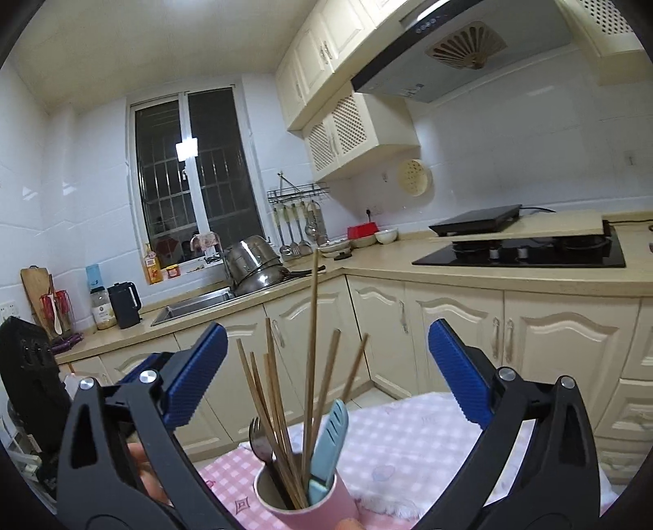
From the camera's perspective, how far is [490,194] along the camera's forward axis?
3.324 ft

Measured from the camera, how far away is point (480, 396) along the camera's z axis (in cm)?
6.2

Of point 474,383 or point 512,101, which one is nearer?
point 474,383

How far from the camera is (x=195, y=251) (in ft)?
5.059

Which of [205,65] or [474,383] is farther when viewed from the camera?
[205,65]

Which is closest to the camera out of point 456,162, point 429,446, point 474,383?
point 474,383

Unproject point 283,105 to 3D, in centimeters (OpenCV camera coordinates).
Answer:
(-34.3, -110.1, 166.3)

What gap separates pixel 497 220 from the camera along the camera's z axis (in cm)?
64.6

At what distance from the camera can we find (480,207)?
1.080 meters

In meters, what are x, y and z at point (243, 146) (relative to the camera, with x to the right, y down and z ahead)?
(-0.634, -0.768, 1.673)

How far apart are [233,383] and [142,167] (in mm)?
1525

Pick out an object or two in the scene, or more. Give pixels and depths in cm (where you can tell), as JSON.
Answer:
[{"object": "pink checked tablecloth", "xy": [408, 439], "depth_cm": 27.0}, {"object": "dark fork", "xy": [258, 439], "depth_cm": 18.9}, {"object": "black hob", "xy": [522, 253], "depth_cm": 55.7}, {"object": "pink cup", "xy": [326, 505]}, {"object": "light blue slotted utensil", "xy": [329, 439], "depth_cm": 17.2}]

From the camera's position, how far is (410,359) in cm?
97.1

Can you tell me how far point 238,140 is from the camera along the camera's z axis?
5.434ft

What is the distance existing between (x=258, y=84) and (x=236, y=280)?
1.512 m

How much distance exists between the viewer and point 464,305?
2.202 feet

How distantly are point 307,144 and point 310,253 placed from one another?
32.04 inches

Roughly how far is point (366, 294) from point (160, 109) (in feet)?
6.411
